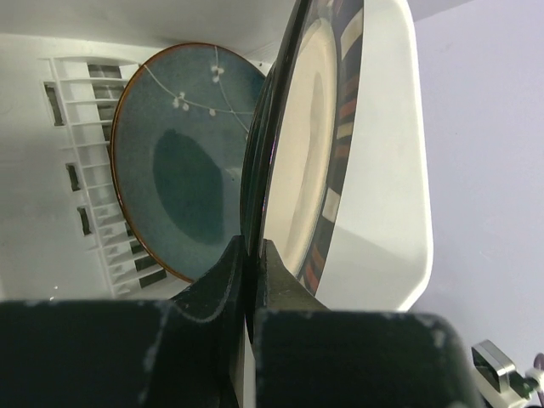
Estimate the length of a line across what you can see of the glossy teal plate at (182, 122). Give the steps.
True span: about 18.0 cm
Edge pixels: (162, 266), (197, 43)
Span in the image = sqrt((197 - 162)^2 + (266 - 43)^2) = 226 px
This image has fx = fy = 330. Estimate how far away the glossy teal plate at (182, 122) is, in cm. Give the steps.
Depth = focal length * true span / span in the image = 330 * 18.0 / 226 = 26.3 cm
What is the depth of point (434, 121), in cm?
65.3
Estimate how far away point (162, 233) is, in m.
0.251
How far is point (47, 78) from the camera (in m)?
0.215
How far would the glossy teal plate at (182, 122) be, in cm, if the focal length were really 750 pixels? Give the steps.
Depth = focal length * true span / span in the image = 750 * 18.0 / 226 = 59.7 cm
